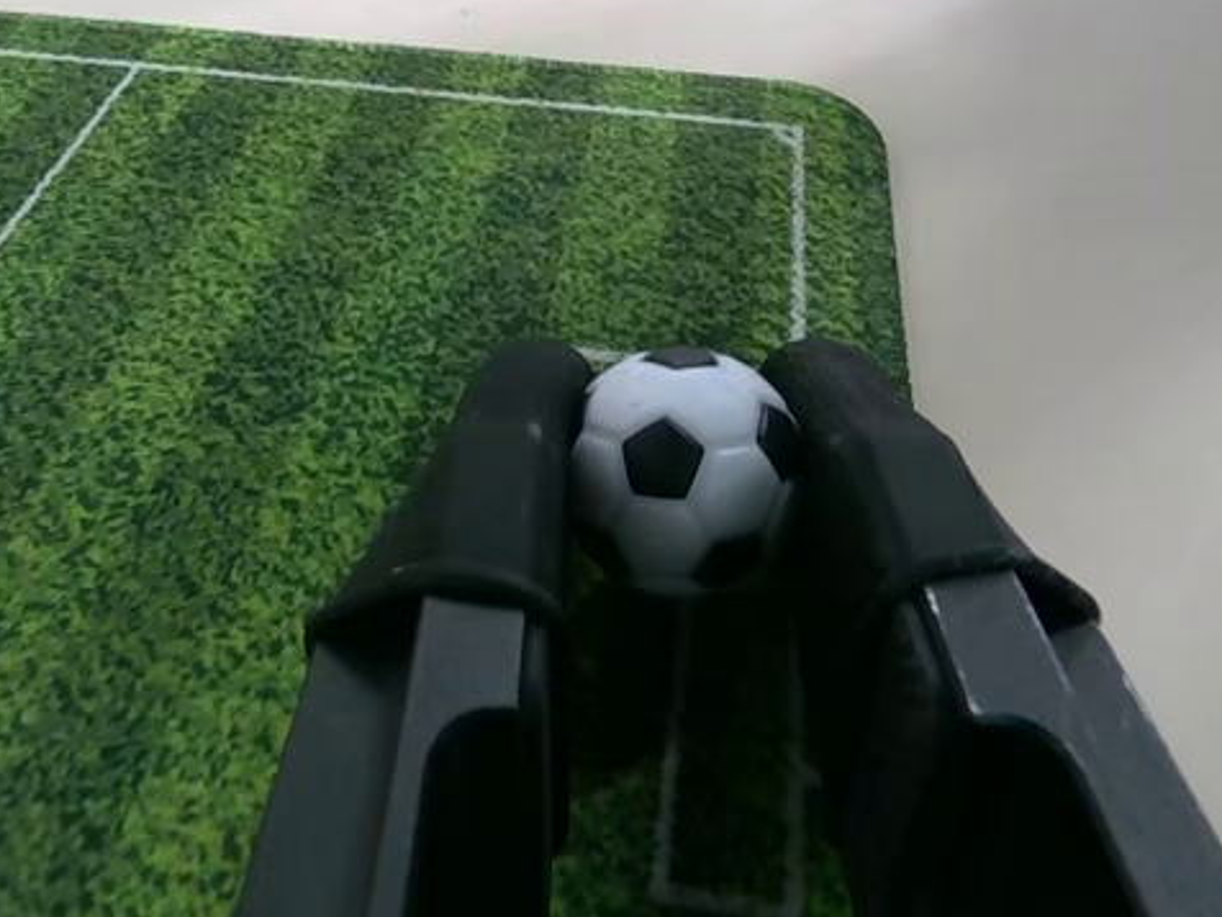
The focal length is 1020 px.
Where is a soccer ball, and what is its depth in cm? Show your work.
Pixel: (676, 468)
Edges: (685, 348), (685, 594)
Size in pixels = 594 - 348 = 246 px
Physical size ~ 2.1 cm
Depth = focal length * physical size / size in pixels = 1020 * 2.1 / 246 = 8.7 cm
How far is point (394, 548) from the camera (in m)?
0.067
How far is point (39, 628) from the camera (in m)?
0.100
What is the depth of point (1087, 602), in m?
0.064
